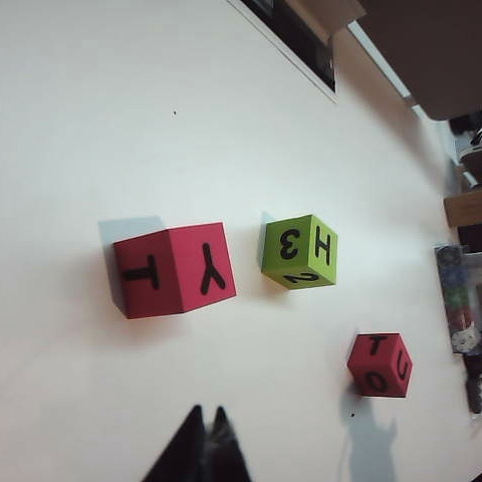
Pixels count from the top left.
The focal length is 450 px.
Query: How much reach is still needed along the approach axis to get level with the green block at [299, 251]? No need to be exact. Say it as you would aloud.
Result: Twenty-eight centimetres.
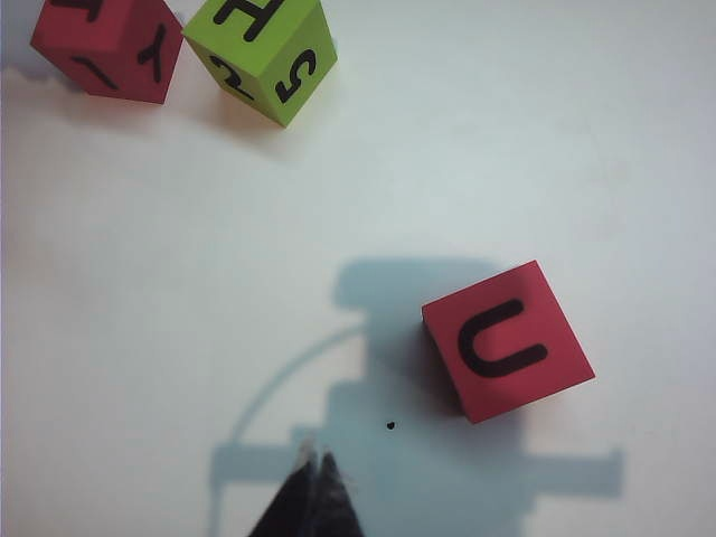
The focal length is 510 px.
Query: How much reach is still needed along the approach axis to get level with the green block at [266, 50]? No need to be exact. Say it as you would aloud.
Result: Twenty centimetres.
